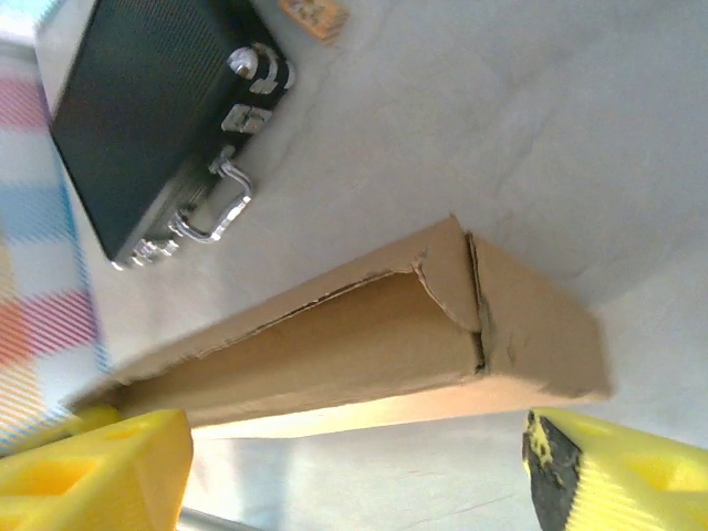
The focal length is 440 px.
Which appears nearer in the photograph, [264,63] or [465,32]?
[465,32]

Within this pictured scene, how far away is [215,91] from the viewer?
33.4cm

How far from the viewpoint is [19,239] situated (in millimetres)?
644

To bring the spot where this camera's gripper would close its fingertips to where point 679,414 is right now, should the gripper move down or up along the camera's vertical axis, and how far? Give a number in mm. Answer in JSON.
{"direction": "down", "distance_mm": 49}

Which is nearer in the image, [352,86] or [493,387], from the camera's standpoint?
[493,387]

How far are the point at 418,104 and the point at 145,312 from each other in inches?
17.55

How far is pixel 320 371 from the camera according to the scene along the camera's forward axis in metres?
0.180

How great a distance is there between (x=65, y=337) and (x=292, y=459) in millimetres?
454

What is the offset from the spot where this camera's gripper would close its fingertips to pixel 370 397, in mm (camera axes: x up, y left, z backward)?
(-15, -7, -72)

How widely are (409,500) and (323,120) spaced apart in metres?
0.327

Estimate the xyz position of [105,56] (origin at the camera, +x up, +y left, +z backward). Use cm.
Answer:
(20.3, 23.5, -41.5)

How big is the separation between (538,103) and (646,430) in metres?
0.207

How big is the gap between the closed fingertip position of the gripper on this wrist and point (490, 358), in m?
0.063

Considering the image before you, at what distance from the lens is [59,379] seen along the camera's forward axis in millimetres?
653

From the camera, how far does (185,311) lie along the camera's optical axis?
51.5 cm

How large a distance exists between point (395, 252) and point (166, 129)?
315mm

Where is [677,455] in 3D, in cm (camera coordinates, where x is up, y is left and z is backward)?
(-3.0, -5.3, -6.9)

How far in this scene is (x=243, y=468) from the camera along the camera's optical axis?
0.493 m

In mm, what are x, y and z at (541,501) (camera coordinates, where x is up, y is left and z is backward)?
(-47, -39, -86)

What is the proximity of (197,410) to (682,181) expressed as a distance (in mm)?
288

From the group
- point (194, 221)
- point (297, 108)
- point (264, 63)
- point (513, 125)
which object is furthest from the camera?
point (194, 221)

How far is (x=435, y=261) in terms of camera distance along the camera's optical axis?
0.429 ft

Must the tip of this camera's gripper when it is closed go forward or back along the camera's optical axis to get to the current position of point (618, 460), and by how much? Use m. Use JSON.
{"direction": "back", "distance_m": 0.025}

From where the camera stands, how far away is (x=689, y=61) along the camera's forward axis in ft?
0.726

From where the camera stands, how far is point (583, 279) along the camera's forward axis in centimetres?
26.4

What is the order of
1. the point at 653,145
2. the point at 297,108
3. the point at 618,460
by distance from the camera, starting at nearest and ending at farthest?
the point at 618,460
the point at 653,145
the point at 297,108

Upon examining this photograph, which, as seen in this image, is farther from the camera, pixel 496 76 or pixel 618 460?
pixel 496 76
